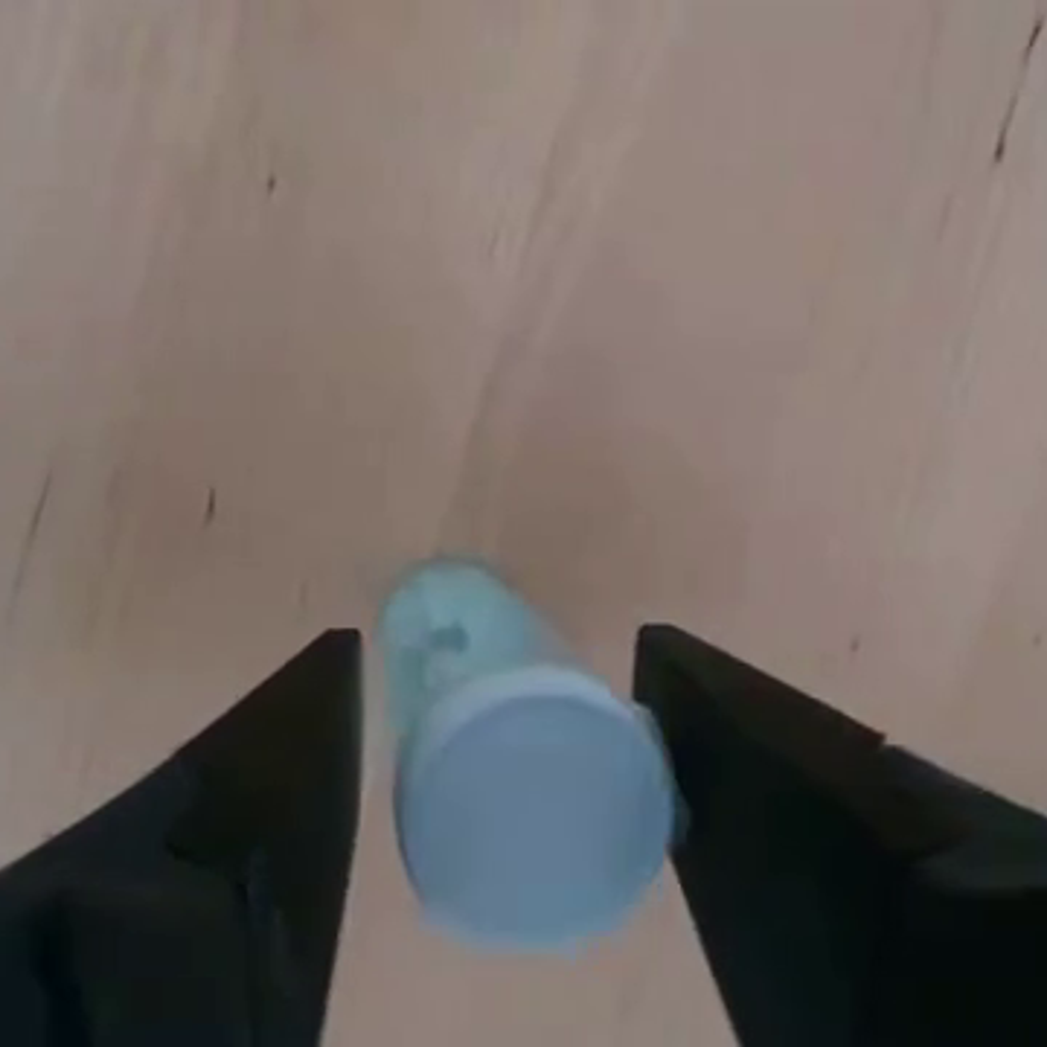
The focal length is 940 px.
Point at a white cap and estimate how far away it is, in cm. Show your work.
Pixel: (536, 809)
Endpoints: (508, 674), (562, 945)
Span in pixels = √((562 - 508)² + (945 - 674)²) = 276 px
True span ≈ 2.5 cm
Depth = focal length · true span / span in pixels = 940 · 2.5 / 276 = 8.5 cm
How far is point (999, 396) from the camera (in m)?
0.148
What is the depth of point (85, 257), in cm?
13.1
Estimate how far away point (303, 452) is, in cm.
13.9
